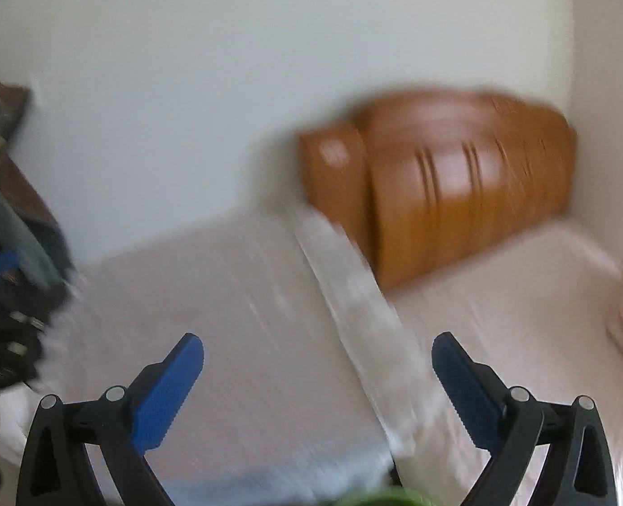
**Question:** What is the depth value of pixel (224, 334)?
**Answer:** 42.8 centimetres

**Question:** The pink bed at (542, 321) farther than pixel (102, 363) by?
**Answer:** 28.4 centimetres

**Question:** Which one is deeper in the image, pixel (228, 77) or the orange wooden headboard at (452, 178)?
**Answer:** the orange wooden headboard at (452, 178)

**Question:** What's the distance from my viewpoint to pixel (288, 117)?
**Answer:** 60.6 centimetres

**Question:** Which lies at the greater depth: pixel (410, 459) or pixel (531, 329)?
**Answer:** pixel (531, 329)

